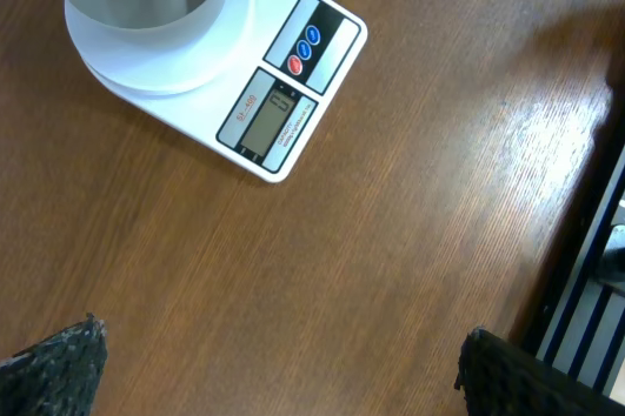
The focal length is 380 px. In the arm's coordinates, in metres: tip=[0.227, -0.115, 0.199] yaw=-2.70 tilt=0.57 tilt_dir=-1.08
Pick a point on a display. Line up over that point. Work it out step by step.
Display: pixel (271, 116)
Going straight down, the gripper lands at: (295, 284)
Error right in the image ≈ -0.019 m
Error up in the image ≈ 0.130 m
Image right, in the arm's axes = (cos(yaw), sin(yaw)) = (cos(-2.70), sin(-2.70)) = (-0.904, -0.427)
Image up, in the arm's axes = (-sin(yaw), cos(yaw)) = (0.427, -0.904)
Move = error right × image right + error up × image up = -0.019 × (-0.904, -0.427) + 0.130 × (0.427, -0.904) = (0.073, -0.109) m
New position = tip + move = (0.227, -0.115) + (0.073, -0.109) = (0.300, -0.224) m
Length of the move = √(0.073² + (-0.109)²) = 0.131 m
Lined up before the move (within 0.02 m)? 0.131 ≥ 0.02, so no
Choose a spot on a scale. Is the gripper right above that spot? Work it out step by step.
Scale: pixel (234, 71)
Going straight down, the gripper lands at: (295, 284)
Error right in the image ≈ -0.048 m
Error up in the image ≈ 0.164 m
Image right, in the arm's axes = (cos(yaw), sin(yaw)) = (cos(-2.70), sin(-2.70)) = (-0.904, -0.427)
Image up, in the arm's axes = (-sin(yaw), cos(yaw)) = (0.427, -0.904)
Move = error right × image right + error up × image up = -0.048 × (-0.904, -0.427) + 0.164 × (0.427, -0.904) = (0.113, -0.128) m
New position = tip + move = (0.227, -0.115) + (0.113, -0.128) = (0.340, -0.243) m
Length of the move = √(0.113² + (-0.128)²) = 0.171 m
Lined up (within 0.02 m)? 0.171 ≥ 0.02, so no
